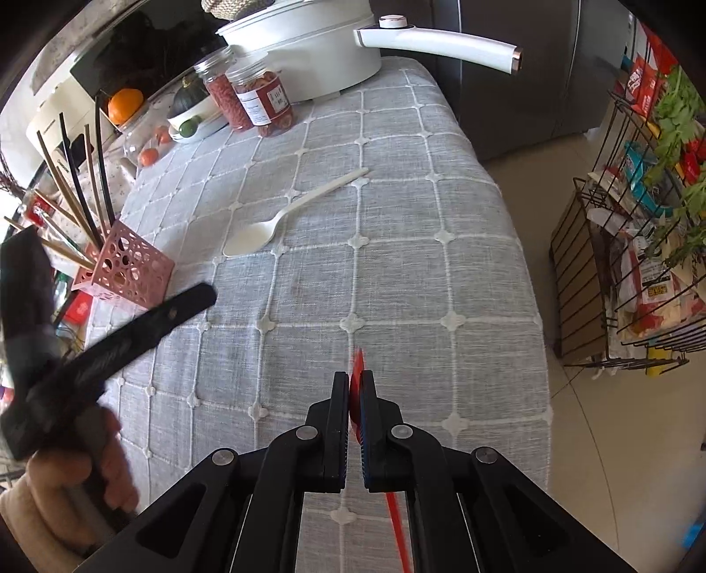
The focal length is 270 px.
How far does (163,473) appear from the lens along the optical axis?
0.603 feet

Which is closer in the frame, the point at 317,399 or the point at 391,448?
the point at 391,448

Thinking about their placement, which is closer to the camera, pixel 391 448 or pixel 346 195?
pixel 391 448

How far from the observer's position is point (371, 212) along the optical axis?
0.23 meters

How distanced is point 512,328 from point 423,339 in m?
0.07

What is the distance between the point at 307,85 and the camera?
278 millimetres

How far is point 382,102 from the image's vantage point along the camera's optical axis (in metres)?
0.28

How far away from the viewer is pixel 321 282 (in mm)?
214

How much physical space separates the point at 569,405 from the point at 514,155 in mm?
644

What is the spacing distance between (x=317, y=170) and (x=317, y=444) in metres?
0.27

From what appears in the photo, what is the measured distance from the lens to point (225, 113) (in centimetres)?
29.6

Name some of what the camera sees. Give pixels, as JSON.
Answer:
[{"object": "thin red utensil", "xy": [358, 366]}, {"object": "white pot", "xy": [318, 57]}]

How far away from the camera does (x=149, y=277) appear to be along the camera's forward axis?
0.760ft

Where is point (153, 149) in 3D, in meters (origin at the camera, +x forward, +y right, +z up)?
(0.368, -0.414, 0.330)

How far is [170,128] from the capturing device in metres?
0.34

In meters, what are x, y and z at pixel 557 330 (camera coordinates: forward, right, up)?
(0.431, 0.404, -0.041)

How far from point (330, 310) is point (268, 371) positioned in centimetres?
6.8
